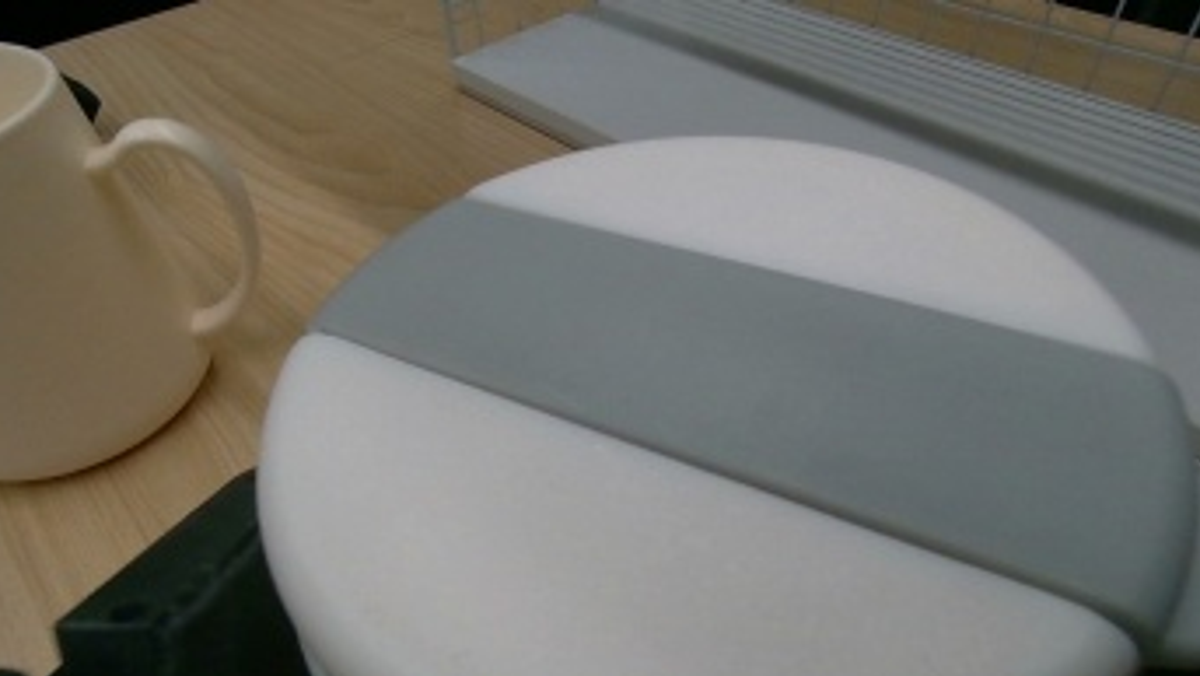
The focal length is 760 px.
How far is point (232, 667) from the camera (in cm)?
7.0
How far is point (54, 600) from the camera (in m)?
0.190
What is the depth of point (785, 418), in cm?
6.9
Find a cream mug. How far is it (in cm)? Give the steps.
Position in the image: (43, 359)
Opposite edges: (68, 92), (68, 471)
Size in pixels = 471 - 92 = 379 px
Physical size ≈ 9.9 cm
Depth = focal length × physical size / size in pixels = 760 × 9.9 / 379 = 19.9 cm
